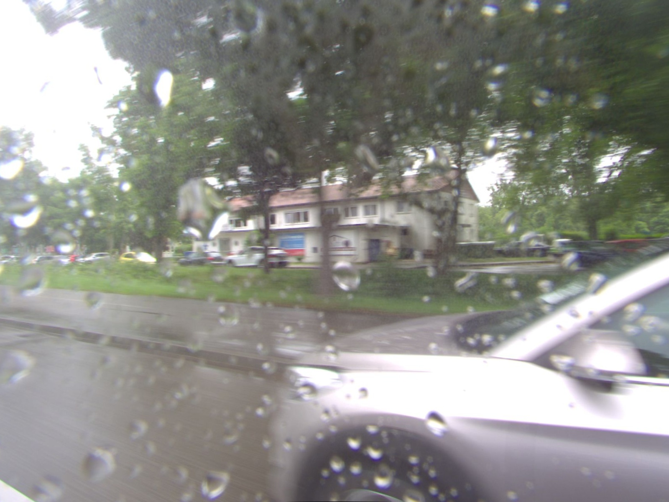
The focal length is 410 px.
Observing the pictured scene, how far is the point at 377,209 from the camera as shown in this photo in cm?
4254

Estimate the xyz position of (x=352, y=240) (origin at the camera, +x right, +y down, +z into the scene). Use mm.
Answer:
(1485, -837, 34628)

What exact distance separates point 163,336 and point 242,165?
6.57m

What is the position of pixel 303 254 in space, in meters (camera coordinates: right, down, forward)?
(-2.80, 0.37, 37.64)

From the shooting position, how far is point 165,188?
91.3 ft

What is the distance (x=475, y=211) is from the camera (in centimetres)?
4773

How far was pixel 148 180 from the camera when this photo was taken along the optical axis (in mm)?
28004

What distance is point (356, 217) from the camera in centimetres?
4404

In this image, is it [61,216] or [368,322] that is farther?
[61,216]

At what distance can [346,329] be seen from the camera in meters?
7.24

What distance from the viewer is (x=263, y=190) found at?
44.8ft

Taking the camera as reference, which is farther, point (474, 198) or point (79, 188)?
point (474, 198)

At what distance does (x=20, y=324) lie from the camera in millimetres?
9498

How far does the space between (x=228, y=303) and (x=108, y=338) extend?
330 centimetres

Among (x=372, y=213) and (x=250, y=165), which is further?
(x=372, y=213)

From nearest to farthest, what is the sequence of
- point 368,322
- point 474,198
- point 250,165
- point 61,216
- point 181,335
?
point 181,335
point 368,322
point 250,165
point 61,216
point 474,198

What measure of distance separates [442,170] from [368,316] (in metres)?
18.0

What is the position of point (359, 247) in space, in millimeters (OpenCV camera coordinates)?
(2087, -306, 34348)

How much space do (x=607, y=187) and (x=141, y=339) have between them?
42909mm

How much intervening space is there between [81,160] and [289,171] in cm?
977

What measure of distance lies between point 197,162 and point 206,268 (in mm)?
12904

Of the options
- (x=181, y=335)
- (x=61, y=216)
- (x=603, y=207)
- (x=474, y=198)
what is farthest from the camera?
(x=474, y=198)

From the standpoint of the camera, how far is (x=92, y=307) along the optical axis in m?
10.8
